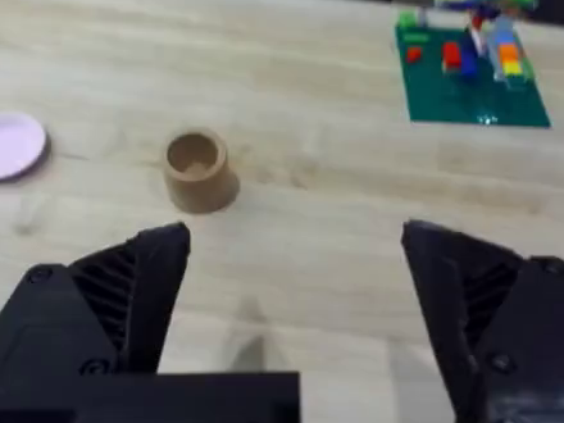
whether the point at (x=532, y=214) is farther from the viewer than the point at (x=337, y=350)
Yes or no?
yes

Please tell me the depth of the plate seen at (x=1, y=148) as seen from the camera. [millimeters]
456mm

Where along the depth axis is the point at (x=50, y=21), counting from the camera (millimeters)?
558mm

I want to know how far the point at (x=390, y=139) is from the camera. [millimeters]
496mm

